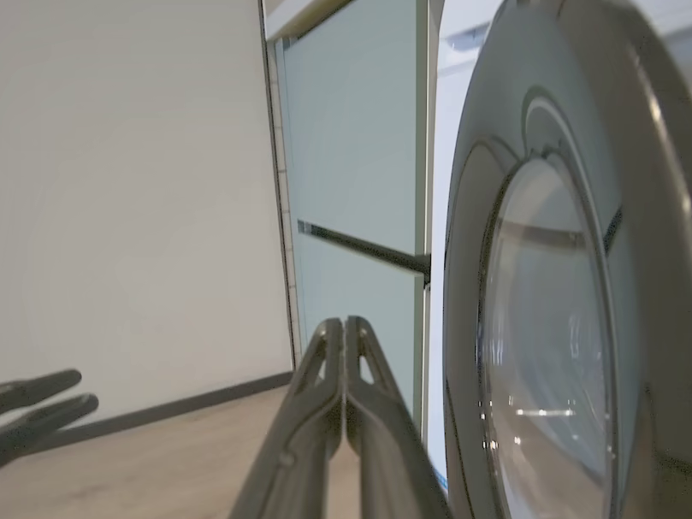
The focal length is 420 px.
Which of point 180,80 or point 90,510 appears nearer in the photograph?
point 90,510

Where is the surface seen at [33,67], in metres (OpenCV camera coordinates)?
(-0.700, -0.432, 0.920)

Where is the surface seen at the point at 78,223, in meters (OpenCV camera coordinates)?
(-0.655, -0.088, 1.008)

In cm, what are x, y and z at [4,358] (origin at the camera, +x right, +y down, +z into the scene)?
(-84.8, 24.6, 99.7)

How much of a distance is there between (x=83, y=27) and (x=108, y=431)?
1.015 m

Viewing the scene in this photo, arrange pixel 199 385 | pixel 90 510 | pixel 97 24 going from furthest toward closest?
1. pixel 199 385
2. pixel 97 24
3. pixel 90 510

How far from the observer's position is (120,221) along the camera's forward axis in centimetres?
103.9

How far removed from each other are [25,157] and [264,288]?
0.649 meters

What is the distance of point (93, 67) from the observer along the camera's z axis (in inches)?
37.73

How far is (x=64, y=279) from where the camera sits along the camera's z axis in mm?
1021

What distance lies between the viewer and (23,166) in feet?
3.104

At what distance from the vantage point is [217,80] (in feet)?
3.447

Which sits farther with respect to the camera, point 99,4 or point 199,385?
point 199,385

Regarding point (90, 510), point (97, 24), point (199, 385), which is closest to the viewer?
point (90, 510)

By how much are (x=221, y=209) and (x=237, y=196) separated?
5.7 centimetres

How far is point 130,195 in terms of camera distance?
1034 millimetres

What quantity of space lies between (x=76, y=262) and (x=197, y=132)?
1.447 feet

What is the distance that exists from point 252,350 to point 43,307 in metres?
0.542

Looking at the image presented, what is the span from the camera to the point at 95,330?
1072 mm

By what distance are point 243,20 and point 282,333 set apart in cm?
83.8

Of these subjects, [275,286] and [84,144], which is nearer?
[84,144]

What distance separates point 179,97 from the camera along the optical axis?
3.369 feet

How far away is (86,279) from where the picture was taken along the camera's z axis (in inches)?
40.85
